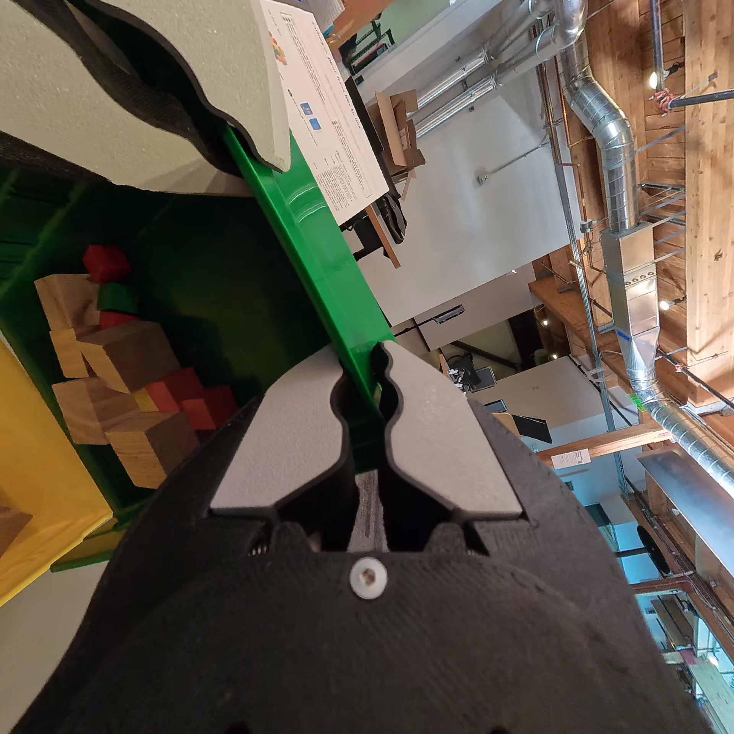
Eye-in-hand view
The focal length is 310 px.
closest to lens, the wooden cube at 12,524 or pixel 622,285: the wooden cube at 12,524
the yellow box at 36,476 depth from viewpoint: 0.3m
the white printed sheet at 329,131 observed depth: 0.5m
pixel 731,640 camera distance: 4.5m
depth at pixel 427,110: 3.6m
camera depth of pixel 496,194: 4.1m
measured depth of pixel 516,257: 4.5m
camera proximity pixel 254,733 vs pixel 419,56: pixel 254,733
